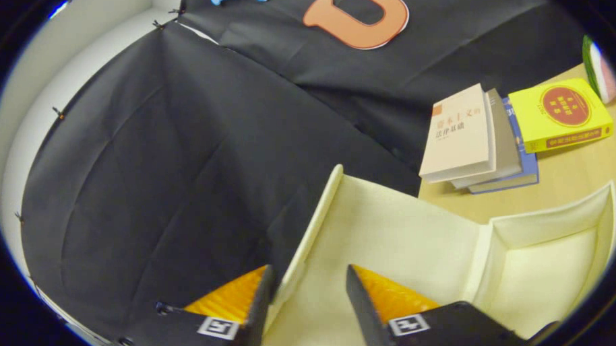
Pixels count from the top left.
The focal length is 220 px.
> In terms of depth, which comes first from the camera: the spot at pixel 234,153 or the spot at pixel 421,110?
The spot at pixel 421,110
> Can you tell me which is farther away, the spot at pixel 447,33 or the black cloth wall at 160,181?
The black cloth wall at 160,181
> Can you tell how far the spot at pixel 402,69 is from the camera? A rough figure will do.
62 cm
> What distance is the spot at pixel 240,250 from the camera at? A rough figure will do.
77 cm
